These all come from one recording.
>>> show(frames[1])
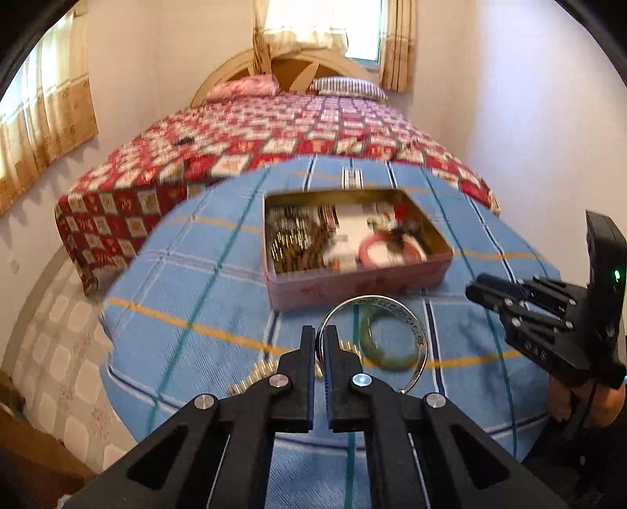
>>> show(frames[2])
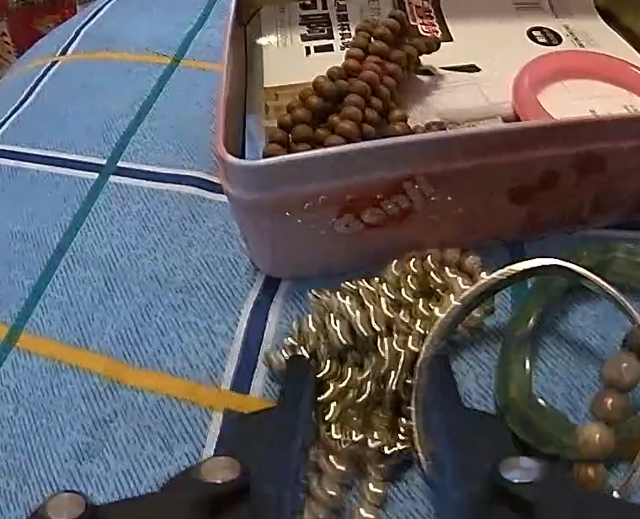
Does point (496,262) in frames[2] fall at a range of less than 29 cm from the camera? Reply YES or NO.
YES
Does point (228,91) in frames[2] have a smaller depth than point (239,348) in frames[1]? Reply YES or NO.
YES
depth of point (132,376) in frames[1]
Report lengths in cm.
around 15.0 cm
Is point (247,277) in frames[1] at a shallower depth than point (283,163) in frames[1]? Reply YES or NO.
YES
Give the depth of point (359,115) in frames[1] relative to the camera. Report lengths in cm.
around 98.9 cm
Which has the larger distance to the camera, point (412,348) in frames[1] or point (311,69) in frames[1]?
point (311,69) in frames[1]
